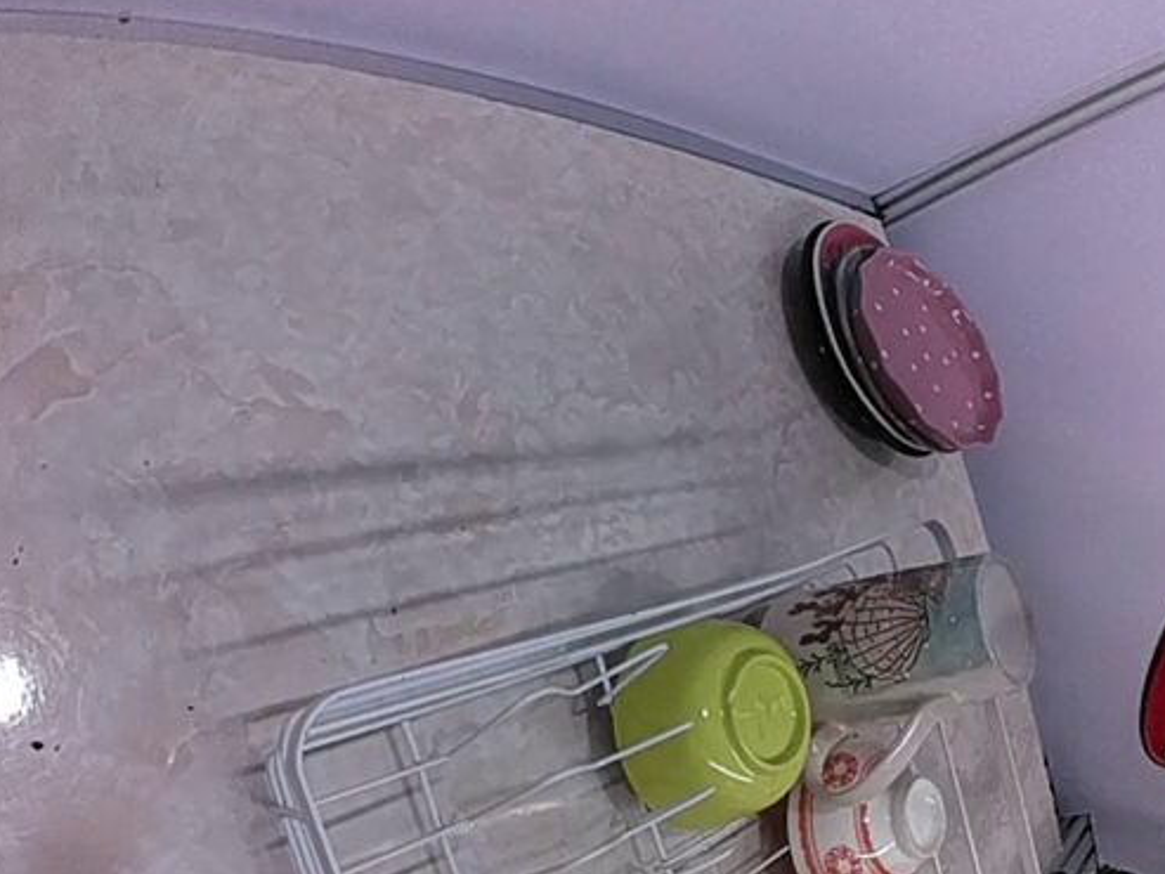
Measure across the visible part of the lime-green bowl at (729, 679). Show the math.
Actual span ≈ 9.3 cm
Edge pixels: (680, 630), (745, 815)
Span in pixels = √((745 - 680)² + (815 - 630)²) = 196 px
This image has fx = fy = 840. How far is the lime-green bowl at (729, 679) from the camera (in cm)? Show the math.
Depth = focal length × actual span / span in pixels = 840 × 9.3 / 196 = 39.9 cm
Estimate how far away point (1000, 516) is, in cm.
88.6
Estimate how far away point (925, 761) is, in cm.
62.7
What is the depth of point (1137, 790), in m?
0.807
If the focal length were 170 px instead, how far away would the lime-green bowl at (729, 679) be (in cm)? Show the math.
Depth = focal length × actual span / span in pixels = 170 × 9.3 / 196 = 8.1 cm
